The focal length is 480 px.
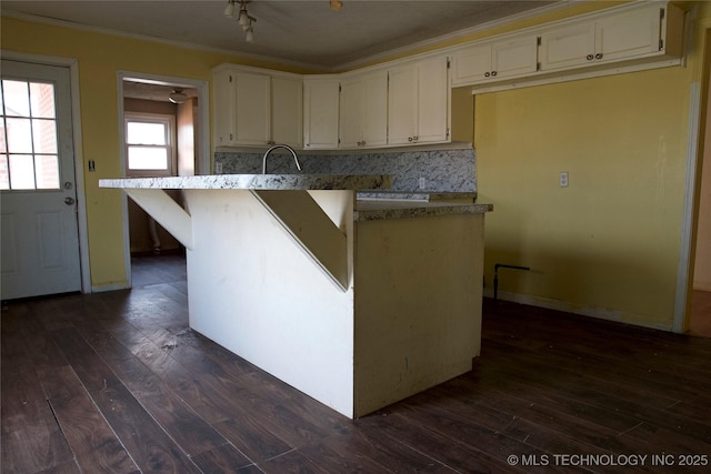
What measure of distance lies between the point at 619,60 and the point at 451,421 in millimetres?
2622

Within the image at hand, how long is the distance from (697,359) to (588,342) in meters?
0.56

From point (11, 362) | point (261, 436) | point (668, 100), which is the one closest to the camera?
point (261, 436)

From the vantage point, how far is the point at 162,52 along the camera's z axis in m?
4.67

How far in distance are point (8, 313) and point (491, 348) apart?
11.7 ft

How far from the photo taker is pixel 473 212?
2.45 meters

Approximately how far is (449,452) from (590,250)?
2454mm

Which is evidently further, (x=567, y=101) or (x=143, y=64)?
(x=143, y=64)

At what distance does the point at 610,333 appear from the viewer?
323cm

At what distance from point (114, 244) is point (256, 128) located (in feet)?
5.83

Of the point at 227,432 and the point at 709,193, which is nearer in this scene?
the point at 227,432

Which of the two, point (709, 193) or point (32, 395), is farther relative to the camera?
point (709, 193)

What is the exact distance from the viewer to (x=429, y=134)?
14.3ft

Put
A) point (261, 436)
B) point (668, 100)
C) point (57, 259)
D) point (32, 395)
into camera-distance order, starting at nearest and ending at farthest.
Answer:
point (261, 436), point (32, 395), point (668, 100), point (57, 259)

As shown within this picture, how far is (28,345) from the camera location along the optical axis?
296 cm

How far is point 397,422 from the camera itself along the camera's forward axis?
201cm

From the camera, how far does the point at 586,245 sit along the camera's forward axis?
12.1ft

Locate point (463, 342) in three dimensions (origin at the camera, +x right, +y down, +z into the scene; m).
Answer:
(0.56, 0.55, 2.51)

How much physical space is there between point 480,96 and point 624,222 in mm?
1628

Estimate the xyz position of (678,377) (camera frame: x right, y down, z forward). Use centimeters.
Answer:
(165, 72, 247)

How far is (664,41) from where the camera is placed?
2969mm

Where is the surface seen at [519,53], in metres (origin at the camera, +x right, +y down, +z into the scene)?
(1.25, -1.40, 3.68)

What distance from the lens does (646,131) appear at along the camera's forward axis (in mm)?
3312
